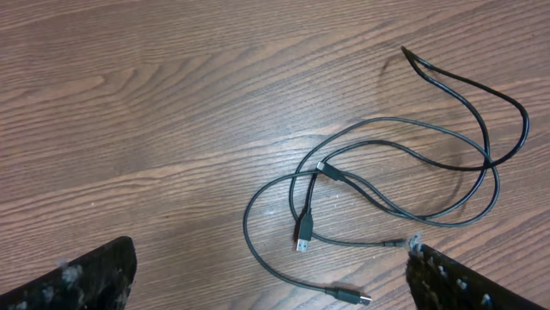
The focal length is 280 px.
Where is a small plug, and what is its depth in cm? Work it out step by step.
Location: (306, 222)
Edge pixels: (303, 252), (306, 214)
Apparent size = √((306 - 303)² + (252 - 214)²) = 38 px
Real size ≈ 4.0 cm
Distance from the camera = focal length × real size / apparent size = 280 × 4.0 / 38 = 29.5 cm
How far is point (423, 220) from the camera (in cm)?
32.4
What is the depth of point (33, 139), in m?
0.311
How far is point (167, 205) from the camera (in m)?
0.311
